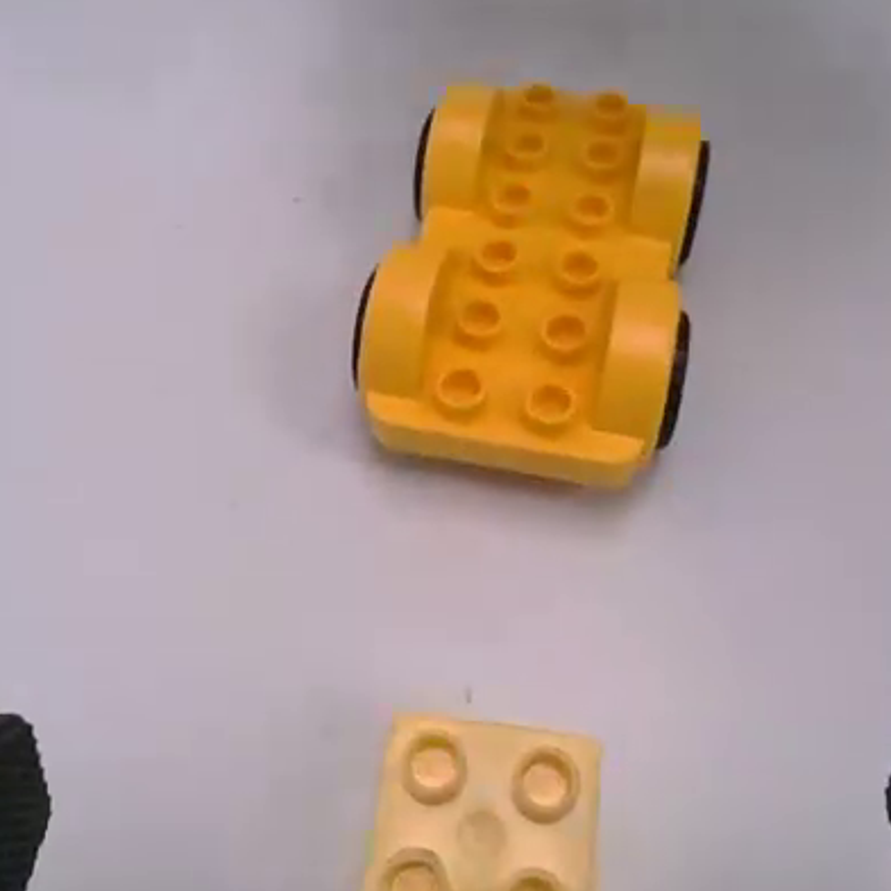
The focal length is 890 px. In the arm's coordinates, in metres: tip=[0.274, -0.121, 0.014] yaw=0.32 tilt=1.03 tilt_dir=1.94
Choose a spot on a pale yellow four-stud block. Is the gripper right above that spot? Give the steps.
Pale yellow four-stud block: at (479, 851)
Going straight down, the gripper lands at: (490, 818)
Error right in the picture ≈ -0.001 m
Error up in the picture ≈ -0.004 m
Picture right, in the arm's axes = (cos(yaw), sin(yaw)) = (cos(0.32), sin(0.32)) = (0.949, 0.315)
Picture up, in the arm's axes = (-sin(yaw), cos(yaw)) = (-0.315, 0.949)
Move = error right × picture right + error up × picture up = -0.001 × (0.949, 0.315) + (-0.004) × (-0.315, 0.949) = (0.000, -0.004) m
New position = tip + move = (0.274, -0.121) + (0.000, -0.004) = (0.274, -0.125) m
Distance to move = √(0.000² + (-0.004)²) = 0.004 m
Lined up (within 0.02 m)? 0.004 < 0.02, so yes
